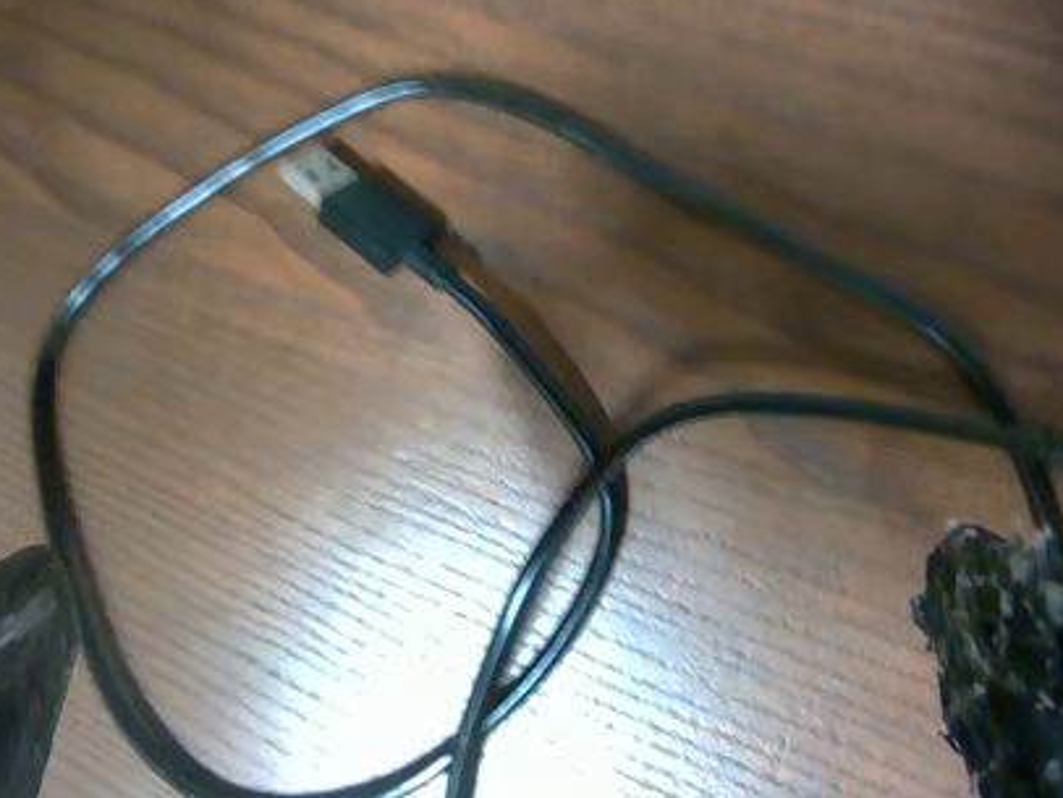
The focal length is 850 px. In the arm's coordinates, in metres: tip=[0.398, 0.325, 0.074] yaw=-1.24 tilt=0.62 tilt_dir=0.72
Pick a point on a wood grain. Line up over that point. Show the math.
Wood grain: pixel (977, 56)
Spot straight below the gripper: (582, 555)
Offset right in the picture ≈ 0.075 m
Offset up in the picture ≈ 0.093 m
Picture right, in the arm's axes = (cos(yaw), sin(yaw)) = (cos(-1.24), sin(-1.24)) = (0.325, -0.946)
Picture up, in the arm's axes = (-sin(yaw), cos(yaw)) = (0.946, 0.325)
Move = offset right × picture right + offset up × picture up = 0.075 × (0.325, -0.946) + 0.093 × (0.946, 0.325) = (0.112, -0.041) m
New position = tip + move = (0.398, 0.325) + (0.112, -0.041) = (0.510, 0.284) m
Length of the move = √(0.112² + (-0.041)²) = 0.119 m
Lined up already (within 0.02 m)? 0.119 ≥ 0.02, so no
